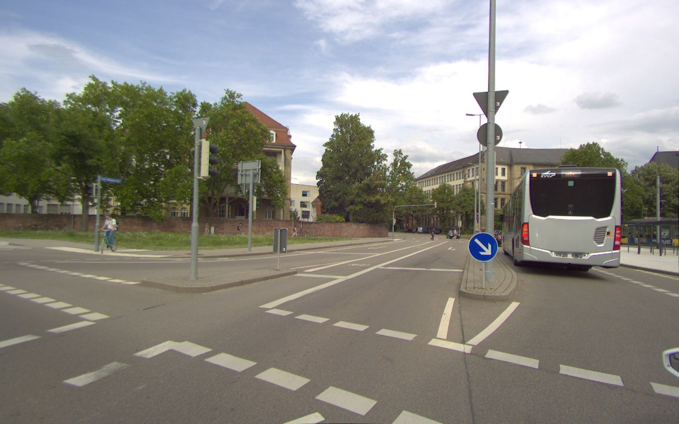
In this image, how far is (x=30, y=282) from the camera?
24.4 feet

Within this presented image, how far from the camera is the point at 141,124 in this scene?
138 feet

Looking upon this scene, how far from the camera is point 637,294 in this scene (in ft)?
24.7

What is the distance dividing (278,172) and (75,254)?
40.3 meters

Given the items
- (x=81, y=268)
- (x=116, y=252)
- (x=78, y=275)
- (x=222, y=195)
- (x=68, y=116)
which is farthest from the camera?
(x=222, y=195)

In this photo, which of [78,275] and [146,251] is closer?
[78,275]

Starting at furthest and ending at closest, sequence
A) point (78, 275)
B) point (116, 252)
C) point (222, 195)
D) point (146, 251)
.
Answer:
point (222, 195), point (146, 251), point (116, 252), point (78, 275)

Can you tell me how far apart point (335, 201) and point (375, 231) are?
784 inches

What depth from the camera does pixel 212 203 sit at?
59.7 metres

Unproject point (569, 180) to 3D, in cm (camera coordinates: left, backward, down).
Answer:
(-663, -1016, -96)

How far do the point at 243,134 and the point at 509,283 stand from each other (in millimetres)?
42099

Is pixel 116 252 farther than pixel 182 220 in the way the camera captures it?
No

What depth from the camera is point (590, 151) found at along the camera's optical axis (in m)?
75.6

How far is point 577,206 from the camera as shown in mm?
10044

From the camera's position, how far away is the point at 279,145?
2341 inches

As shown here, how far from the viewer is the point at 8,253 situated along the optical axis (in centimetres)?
1291

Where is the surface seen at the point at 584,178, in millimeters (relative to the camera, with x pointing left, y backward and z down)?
(-7023, -10088, -1002)

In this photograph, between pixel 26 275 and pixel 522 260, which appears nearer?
pixel 26 275

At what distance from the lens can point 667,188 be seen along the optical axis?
6956 cm

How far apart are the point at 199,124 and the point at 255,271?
379 cm

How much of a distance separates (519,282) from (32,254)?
16647 mm

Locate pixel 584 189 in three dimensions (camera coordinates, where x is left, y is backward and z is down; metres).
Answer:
(-6.96, -10.01, -0.70)

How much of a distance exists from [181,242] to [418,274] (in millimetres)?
15901
